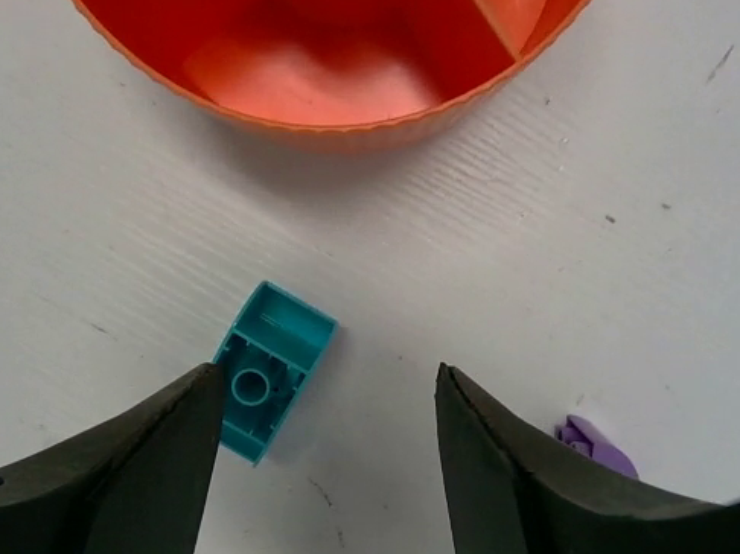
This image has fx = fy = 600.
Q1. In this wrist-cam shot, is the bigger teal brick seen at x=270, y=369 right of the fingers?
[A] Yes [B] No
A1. [B] No

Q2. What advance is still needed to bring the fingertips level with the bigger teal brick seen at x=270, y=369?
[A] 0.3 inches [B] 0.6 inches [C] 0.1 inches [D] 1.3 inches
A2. [D] 1.3 inches

